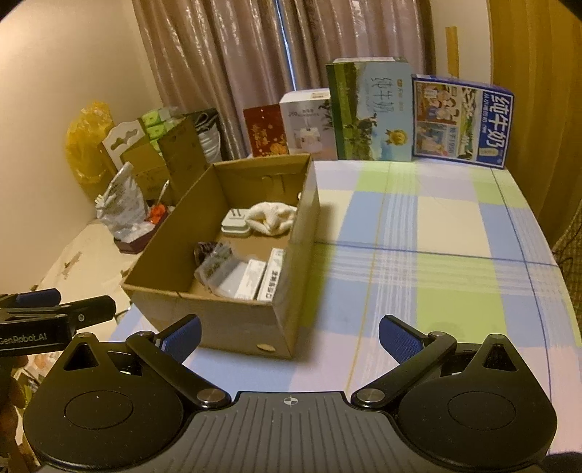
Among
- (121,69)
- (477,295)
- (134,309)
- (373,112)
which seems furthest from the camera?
(121,69)

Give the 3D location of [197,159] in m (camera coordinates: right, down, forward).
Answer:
(-0.541, -0.533, 1.454)

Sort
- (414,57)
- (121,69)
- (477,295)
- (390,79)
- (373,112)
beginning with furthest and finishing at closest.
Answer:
(121,69), (414,57), (373,112), (390,79), (477,295)

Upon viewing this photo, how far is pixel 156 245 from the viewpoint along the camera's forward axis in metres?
0.380

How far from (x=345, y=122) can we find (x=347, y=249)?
0.363 meters

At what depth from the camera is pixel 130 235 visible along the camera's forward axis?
105.5cm

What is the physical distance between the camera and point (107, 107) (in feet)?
3.950

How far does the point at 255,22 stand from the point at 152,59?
84.6 centimetres

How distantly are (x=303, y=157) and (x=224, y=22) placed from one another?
4.743ft

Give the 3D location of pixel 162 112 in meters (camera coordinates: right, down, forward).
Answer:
(-0.731, -0.787, 1.274)

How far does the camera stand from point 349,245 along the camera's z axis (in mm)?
482

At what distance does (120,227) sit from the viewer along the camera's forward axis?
1073 mm

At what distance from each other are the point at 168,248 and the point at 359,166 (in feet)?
1.688

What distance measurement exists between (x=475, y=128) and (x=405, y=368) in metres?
0.742

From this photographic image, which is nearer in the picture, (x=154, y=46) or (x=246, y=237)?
(x=246, y=237)

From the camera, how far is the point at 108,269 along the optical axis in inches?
40.53

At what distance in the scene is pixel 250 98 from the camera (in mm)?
1552

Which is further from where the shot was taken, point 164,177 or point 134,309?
point 164,177

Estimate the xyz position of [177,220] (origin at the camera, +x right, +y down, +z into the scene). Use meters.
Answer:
(-0.192, -0.053, 0.432)

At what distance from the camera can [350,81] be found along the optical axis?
1.788 feet

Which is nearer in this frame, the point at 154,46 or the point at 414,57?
the point at 414,57

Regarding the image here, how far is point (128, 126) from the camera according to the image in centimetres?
130.0

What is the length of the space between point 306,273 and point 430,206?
31.7 cm
